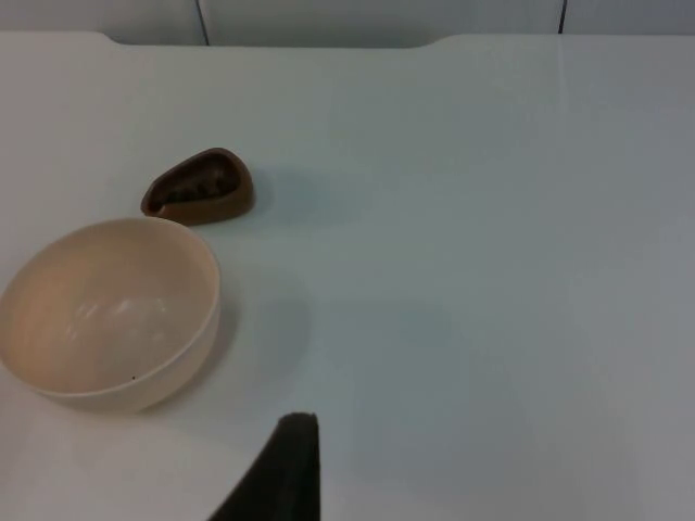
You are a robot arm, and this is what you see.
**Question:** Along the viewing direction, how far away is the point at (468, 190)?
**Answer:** 22.1in

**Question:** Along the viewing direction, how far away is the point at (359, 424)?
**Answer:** 16.8in

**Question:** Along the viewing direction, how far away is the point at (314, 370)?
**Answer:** 18.0in

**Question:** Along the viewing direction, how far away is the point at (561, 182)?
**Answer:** 22.0in

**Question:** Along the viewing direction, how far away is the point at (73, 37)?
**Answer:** 31.1in

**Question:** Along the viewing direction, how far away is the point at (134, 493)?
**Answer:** 16.2in

